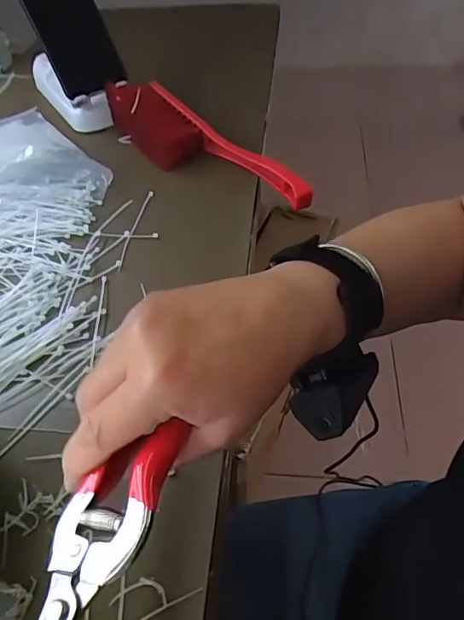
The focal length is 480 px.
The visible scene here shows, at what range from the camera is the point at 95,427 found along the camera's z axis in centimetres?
20.5

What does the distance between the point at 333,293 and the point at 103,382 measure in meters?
0.120

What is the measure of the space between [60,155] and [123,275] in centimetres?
19.5

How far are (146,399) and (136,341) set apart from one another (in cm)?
2.5

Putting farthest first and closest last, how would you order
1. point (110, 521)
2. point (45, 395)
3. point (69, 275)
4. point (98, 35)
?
point (98, 35), point (69, 275), point (45, 395), point (110, 521)

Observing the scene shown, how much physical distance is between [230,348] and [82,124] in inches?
19.96

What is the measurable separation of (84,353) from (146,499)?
0.718ft

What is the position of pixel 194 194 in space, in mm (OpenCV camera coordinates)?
(-41, -126, 527)

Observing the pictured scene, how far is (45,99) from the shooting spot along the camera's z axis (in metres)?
0.678

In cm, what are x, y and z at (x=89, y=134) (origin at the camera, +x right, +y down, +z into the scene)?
(-18.2, -22.3, 61.6)

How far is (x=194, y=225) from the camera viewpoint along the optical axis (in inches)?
20.75

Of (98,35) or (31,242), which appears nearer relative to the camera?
(31,242)

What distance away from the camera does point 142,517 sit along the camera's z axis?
19.2 centimetres

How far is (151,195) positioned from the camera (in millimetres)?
515

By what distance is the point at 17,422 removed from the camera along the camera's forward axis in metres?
0.357

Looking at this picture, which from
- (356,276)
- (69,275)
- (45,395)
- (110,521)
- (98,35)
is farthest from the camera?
(98,35)

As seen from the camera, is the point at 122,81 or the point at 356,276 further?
the point at 122,81

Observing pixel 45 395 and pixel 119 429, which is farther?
pixel 45 395

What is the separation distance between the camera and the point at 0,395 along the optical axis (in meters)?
0.372

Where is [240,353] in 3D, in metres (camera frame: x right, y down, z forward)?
(0.003, 0.018, 0.207)

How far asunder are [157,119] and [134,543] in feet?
1.557

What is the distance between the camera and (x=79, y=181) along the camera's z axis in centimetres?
52.6

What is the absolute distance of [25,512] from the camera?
0.311m
